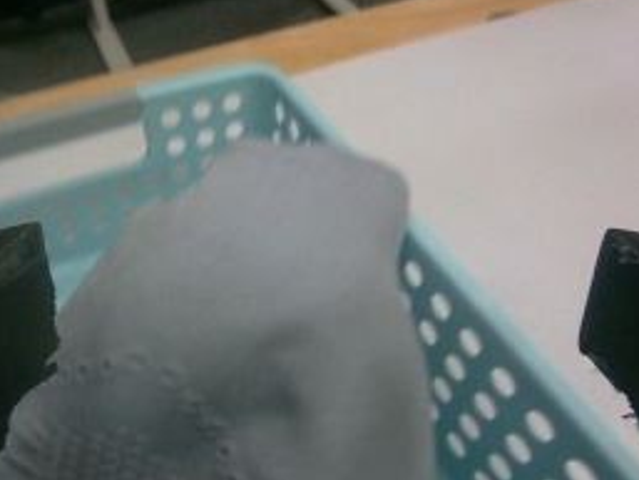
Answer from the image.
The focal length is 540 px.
**Question:** The blue basket @ (x=488, y=386) nearer to the lens than the spot at pixel (x=381, y=411)? True or false?
**Answer:** false

**Question:** From the camera's point of view, which is nearer: the grey cloth @ (x=262, y=351) or the spot at pixel (x=16, y=215)?
**Answer:** the grey cloth @ (x=262, y=351)

**Question:** How far off is the blue basket @ (x=488, y=386) from the grey cloth @ (x=262, y=351), in cm?
**Answer:** 9.6cm

**Question:** Depth of the spot at pixel (x=264, y=240) from the viewer, in cm?
**Answer:** 11.3cm

**Question:** How much further away from here is the spot at pixel (x=155, y=26) than the spot at pixel (x=359, y=147), in cm?
**Answer:** 129.8cm

**Question:** Could you tell me how far apart the spot at pixel (x=155, y=26) and the spot at pixel (x=45, y=63) really are, in cm?
**Answer:** 36.1cm

